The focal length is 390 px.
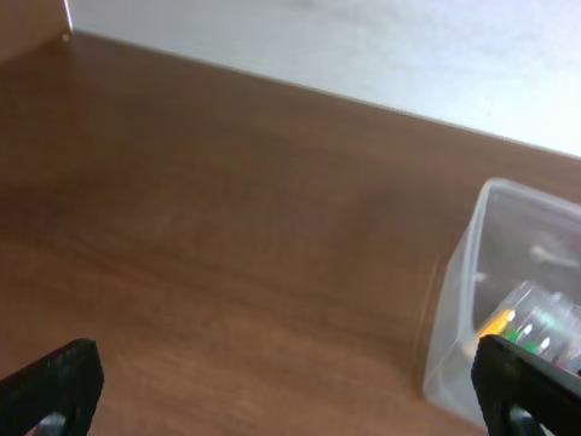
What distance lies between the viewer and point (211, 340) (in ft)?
1.03

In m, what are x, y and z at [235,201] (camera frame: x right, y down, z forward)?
(-0.060, -0.018, 0.430)

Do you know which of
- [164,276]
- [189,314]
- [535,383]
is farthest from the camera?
[164,276]

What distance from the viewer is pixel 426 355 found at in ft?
1.08

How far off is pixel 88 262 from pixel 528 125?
0.62 m

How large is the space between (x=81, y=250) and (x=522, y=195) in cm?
39.5

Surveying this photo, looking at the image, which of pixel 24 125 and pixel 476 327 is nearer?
pixel 476 327

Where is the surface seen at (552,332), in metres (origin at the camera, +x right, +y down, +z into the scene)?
(0.240, 0.105, 0.356)

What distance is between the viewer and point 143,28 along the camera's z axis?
2.152 ft

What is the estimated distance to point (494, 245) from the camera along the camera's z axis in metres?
0.40

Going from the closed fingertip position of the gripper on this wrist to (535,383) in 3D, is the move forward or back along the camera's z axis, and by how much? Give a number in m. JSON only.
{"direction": "back", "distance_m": 0.022}

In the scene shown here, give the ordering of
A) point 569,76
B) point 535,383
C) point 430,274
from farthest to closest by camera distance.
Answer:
point 569,76 → point 430,274 → point 535,383

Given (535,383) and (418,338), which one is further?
(418,338)

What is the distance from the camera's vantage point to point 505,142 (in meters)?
0.60

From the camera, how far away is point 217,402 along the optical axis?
0.919 feet

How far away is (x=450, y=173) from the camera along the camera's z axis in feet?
1.71

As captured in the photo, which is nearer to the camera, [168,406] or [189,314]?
[168,406]

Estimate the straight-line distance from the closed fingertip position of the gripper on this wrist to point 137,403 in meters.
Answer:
0.23

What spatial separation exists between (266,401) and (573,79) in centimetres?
57.3

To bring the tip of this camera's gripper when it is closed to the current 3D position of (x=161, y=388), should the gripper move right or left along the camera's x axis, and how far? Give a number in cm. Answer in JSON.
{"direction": "left", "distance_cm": 9.2}

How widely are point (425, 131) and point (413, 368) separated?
1.266 feet

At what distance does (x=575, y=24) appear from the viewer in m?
0.49

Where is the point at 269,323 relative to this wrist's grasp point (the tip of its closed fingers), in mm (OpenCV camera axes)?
(-17, 55, 235)

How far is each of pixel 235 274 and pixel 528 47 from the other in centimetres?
49.0

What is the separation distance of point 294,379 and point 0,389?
0.841ft

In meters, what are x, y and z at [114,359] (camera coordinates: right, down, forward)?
(-0.132, 0.106, 0.292)

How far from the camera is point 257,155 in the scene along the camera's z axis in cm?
49.4
